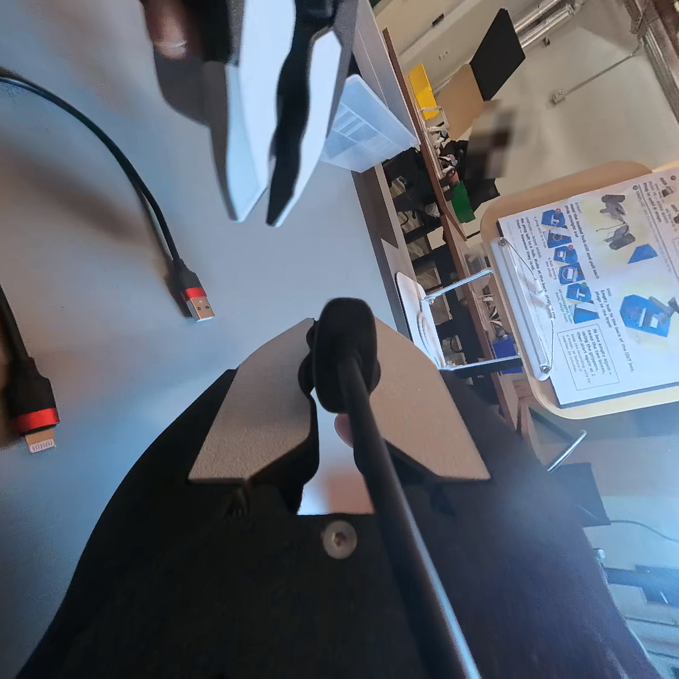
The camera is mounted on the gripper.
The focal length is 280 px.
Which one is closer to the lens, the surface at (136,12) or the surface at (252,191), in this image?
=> the surface at (252,191)
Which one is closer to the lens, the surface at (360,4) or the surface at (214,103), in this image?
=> the surface at (214,103)
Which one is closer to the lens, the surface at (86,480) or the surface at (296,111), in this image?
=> the surface at (86,480)
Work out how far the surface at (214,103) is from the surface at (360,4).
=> 19 in
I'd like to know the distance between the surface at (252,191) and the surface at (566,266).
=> 18 in
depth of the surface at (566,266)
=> 16 in
